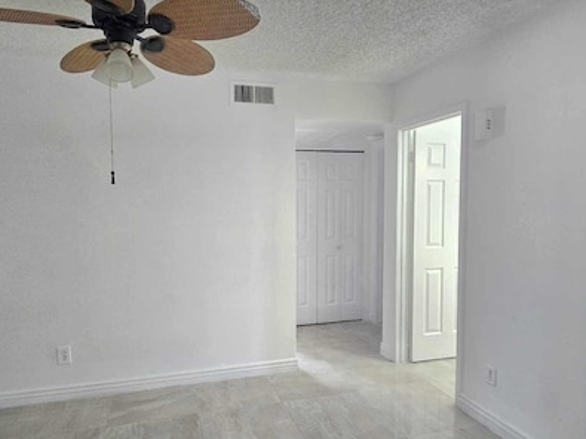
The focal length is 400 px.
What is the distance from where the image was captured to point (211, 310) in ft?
9.59

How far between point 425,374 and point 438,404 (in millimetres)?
473

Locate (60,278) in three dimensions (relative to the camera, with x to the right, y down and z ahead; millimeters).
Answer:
(-1584, 397, 2541)

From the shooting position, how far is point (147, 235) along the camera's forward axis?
2.73 metres

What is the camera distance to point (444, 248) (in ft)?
11.4

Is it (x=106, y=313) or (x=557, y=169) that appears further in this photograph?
(x=106, y=313)

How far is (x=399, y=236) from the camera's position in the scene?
3.34m

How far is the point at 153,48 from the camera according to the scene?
153 centimetres

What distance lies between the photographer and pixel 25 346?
2.49 m

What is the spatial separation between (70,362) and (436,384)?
265cm

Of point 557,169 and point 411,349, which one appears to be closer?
point 557,169

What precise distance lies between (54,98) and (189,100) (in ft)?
2.91

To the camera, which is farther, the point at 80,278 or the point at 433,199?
the point at 433,199

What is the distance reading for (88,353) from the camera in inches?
103

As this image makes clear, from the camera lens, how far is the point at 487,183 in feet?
8.18

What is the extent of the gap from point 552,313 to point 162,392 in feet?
8.00

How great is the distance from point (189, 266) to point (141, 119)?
3.59 ft

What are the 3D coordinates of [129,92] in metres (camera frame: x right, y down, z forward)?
(-1.14, -0.88, 2.64)

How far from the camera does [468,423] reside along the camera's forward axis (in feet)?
8.40

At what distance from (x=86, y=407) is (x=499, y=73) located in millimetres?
3282

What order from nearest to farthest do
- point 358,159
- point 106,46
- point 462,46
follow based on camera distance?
1. point 106,46
2. point 462,46
3. point 358,159

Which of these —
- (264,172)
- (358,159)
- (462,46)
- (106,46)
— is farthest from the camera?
(358,159)

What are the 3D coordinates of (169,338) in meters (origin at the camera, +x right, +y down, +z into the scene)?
(-0.91, 0.87, 2.82)
